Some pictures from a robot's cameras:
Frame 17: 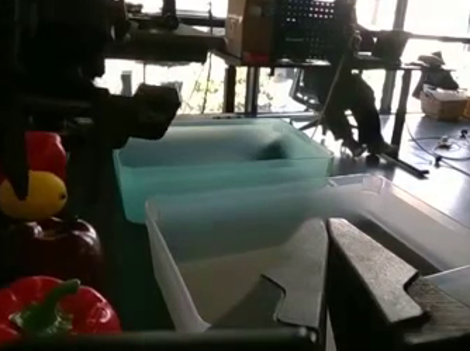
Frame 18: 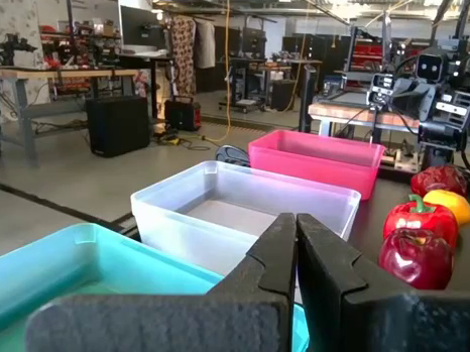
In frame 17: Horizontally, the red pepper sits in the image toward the left.
